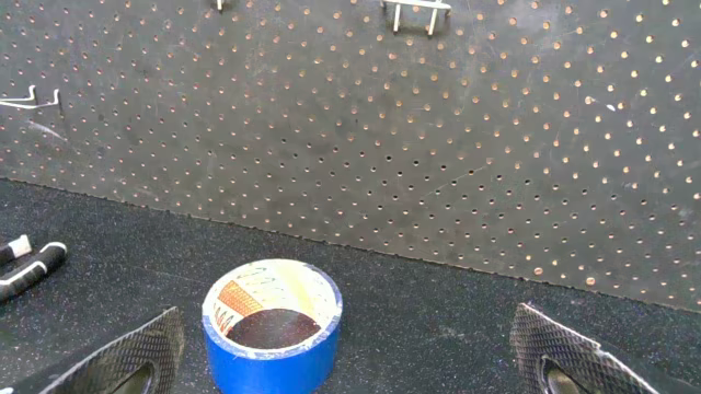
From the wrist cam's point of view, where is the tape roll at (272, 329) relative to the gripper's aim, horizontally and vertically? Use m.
left: 0.061 m, then down: 0.145 m
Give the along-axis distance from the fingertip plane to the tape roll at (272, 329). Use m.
0.122 m
